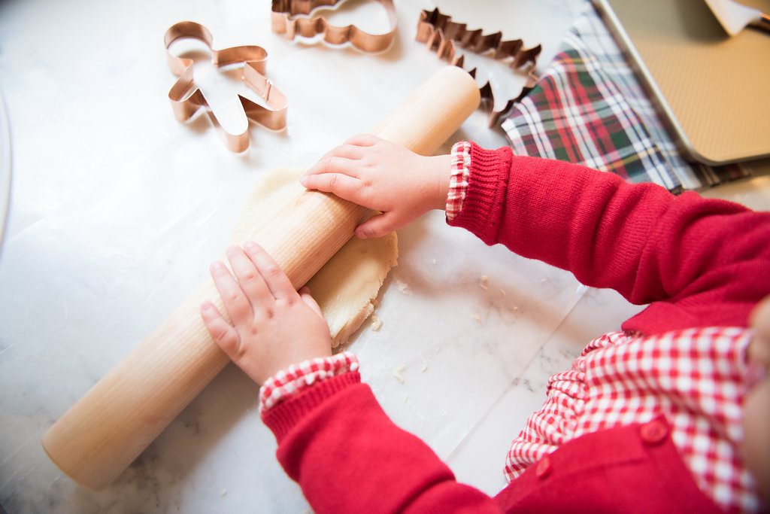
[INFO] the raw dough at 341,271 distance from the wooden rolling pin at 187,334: 0.141 m
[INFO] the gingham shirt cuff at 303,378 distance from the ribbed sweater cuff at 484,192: 0.203 m
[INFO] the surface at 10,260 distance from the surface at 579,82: 0.576 m
